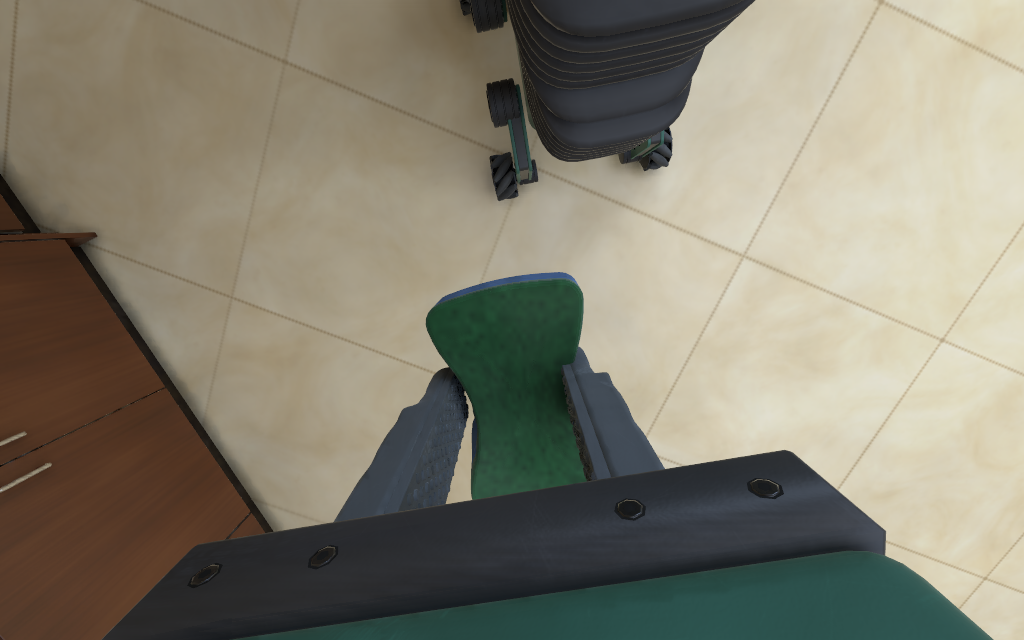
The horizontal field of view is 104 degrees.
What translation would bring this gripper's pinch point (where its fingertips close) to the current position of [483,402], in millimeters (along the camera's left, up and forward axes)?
(11, -5, -22)

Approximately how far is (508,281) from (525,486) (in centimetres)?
8.9

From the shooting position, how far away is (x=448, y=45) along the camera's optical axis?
1.07m

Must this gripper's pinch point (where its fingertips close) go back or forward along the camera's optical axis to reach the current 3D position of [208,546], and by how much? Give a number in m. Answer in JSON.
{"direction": "back", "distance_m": 0.110}

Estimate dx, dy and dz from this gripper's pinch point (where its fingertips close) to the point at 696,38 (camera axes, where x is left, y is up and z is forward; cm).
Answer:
(-21.5, 35.6, 28.2)

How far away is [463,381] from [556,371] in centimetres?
3.7

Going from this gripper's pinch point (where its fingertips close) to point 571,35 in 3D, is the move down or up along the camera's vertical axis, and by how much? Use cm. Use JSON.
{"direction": "up", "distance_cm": 33.5}

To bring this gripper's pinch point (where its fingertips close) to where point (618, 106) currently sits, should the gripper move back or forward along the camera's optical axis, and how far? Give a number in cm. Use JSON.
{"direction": "forward", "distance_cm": 42.6}

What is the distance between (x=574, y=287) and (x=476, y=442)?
0.254 ft

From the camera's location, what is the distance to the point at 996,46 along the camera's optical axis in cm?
105.5

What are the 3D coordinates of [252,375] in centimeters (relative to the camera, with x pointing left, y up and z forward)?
(85.5, -18.3, 131.7)

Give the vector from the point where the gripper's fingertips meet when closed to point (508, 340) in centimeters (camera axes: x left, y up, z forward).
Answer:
(0.1, 2.0, -2.6)

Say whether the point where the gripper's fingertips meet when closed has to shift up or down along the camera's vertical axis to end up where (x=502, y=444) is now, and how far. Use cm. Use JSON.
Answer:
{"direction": "down", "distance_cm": 2.4}

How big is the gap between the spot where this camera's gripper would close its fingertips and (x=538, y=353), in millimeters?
31

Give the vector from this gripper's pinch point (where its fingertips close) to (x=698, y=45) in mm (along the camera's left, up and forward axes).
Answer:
(-232, 369, 313)

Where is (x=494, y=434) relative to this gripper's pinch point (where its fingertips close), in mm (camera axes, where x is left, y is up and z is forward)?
(7, -19, -18)

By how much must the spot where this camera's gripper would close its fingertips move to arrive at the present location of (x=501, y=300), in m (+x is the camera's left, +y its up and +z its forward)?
(0.004, 0.036, -0.029)

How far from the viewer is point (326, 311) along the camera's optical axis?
4.134ft

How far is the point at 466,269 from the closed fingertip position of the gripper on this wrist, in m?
1.06

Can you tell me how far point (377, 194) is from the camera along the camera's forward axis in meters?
1.17
